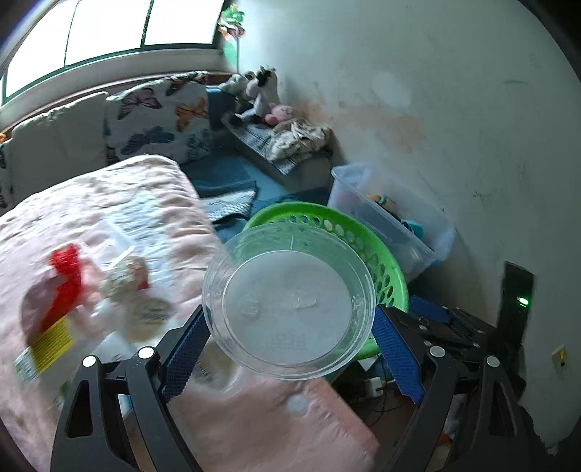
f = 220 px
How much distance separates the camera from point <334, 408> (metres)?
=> Roughly 0.178 meters.
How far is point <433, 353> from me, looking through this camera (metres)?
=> Close to 0.064 meters.
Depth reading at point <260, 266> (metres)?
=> Roughly 0.117 meters from the viewpoint.
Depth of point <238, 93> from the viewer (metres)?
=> Point <238, 93> sits about 1.053 meters away.
